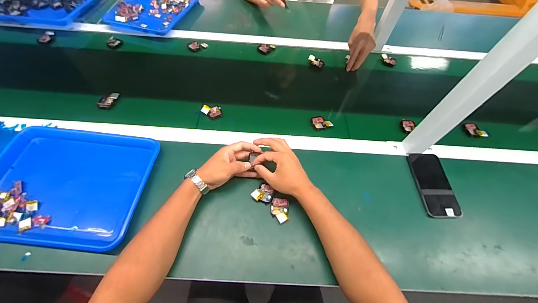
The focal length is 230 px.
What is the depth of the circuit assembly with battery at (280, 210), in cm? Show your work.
Edges: (280, 198), (280, 223)
True span ~ 5.5 cm
Span in the image = 223 - 198 = 25 px
Distance = focal length * true span / span in the image = 230 * 5.5 / 25 = 50.6 cm
